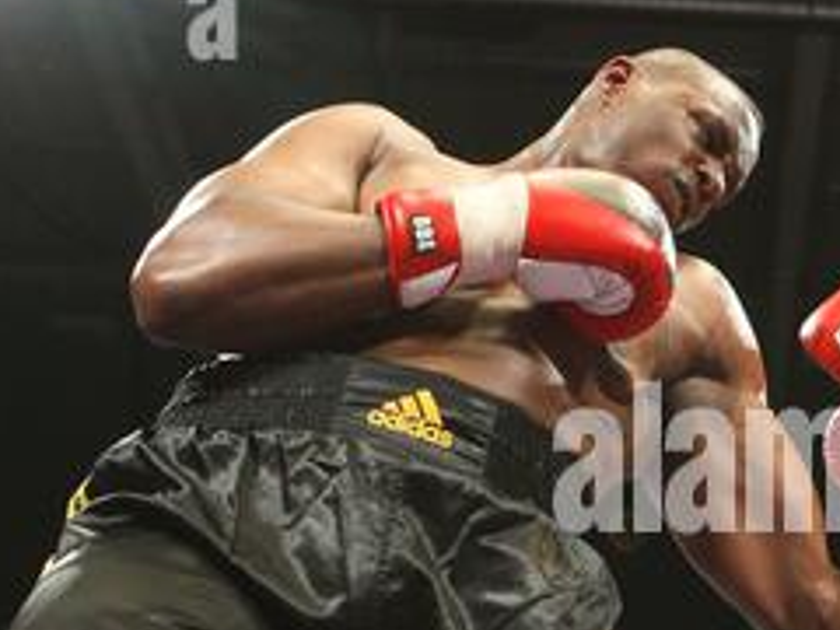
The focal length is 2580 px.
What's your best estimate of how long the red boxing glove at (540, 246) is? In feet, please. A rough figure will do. 1ft
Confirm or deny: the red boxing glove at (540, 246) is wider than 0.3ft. yep
